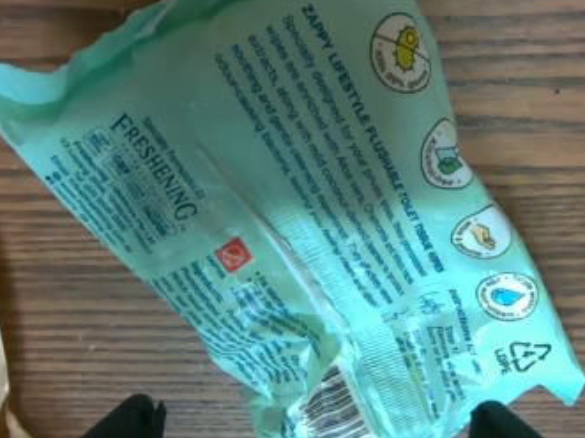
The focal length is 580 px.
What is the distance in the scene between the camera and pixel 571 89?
11.9 cm

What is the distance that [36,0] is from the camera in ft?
0.400

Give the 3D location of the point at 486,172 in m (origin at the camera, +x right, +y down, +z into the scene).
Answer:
(0.044, -0.011, 0.128)

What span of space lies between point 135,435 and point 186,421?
3.48 inches

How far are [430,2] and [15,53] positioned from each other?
0.089m

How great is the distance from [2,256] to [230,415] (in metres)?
0.073

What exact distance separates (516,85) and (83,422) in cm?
14.6

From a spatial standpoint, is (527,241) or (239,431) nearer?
(527,241)

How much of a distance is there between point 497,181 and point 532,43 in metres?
0.031

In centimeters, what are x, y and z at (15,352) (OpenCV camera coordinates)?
(-7.4, 3.6, 15.9)

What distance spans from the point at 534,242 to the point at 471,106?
0.037m

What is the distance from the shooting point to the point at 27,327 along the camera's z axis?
0.155 meters

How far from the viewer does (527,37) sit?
11.6 centimetres

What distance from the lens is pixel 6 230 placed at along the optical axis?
0.144 m

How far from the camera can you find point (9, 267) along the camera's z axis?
148 millimetres

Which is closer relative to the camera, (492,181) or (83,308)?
(492,181)

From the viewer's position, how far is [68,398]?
0.164 meters

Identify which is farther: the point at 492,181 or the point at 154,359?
the point at 154,359

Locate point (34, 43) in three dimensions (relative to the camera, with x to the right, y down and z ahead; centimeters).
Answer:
(-5.5, -3.8, 12.5)

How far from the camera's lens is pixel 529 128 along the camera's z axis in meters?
0.123

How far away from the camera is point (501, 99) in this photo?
0.121 metres
